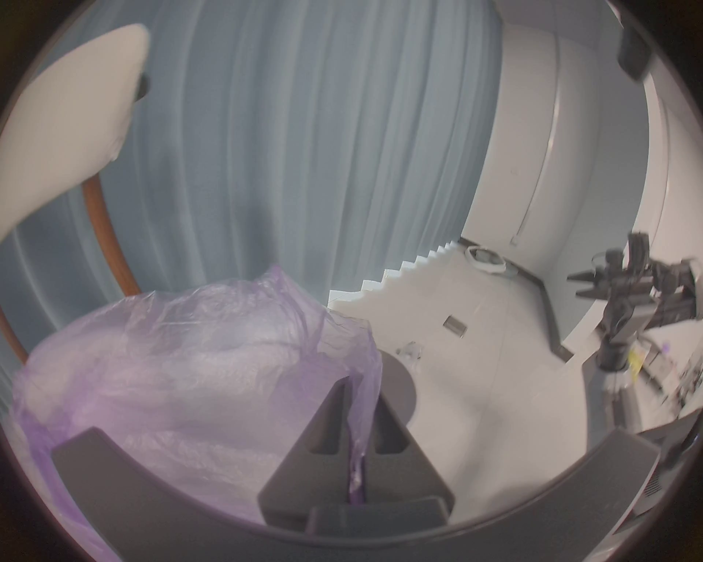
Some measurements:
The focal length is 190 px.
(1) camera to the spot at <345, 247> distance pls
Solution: 31.7 inches
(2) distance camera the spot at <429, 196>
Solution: 41.1 inches
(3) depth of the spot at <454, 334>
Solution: 33.1 inches
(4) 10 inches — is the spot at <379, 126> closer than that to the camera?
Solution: No
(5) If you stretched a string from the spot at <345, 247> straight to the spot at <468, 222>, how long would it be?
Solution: 70.6 inches
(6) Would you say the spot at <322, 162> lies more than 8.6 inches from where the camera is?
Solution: Yes
